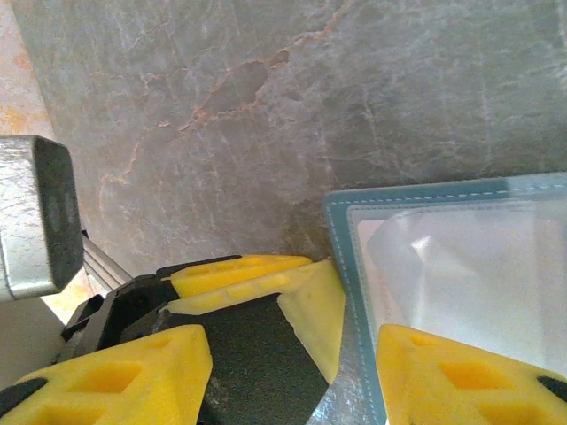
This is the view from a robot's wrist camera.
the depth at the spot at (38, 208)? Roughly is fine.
9 centimeters.
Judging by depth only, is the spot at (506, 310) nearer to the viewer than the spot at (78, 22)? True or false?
True.
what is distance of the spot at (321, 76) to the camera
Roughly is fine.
12 centimeters.
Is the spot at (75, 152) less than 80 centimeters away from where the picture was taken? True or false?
True.
